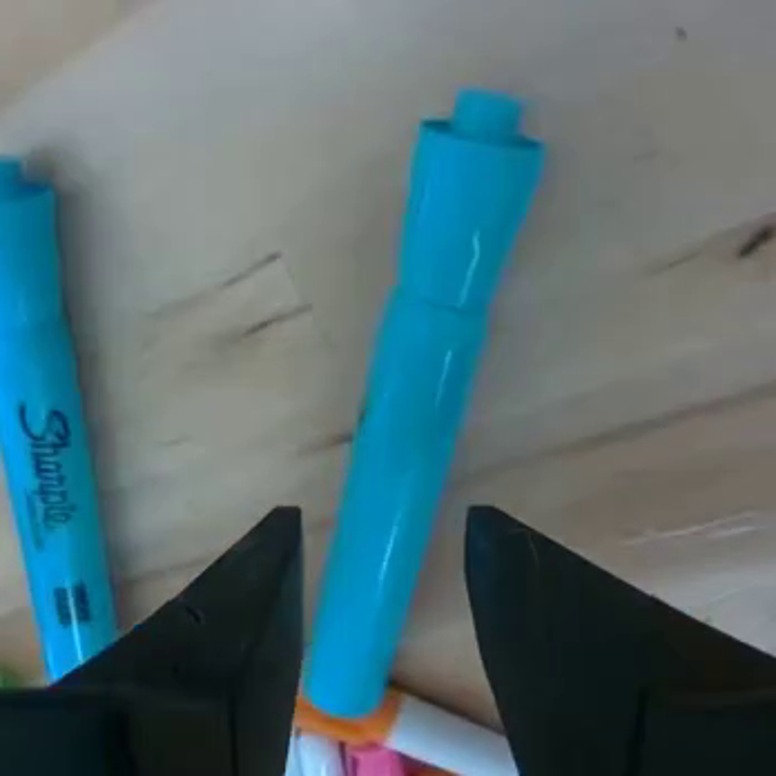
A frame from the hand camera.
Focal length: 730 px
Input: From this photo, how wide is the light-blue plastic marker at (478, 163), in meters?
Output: Close to 0.016m.
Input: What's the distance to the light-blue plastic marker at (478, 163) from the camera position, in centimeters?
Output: 9.7cm from the camera.
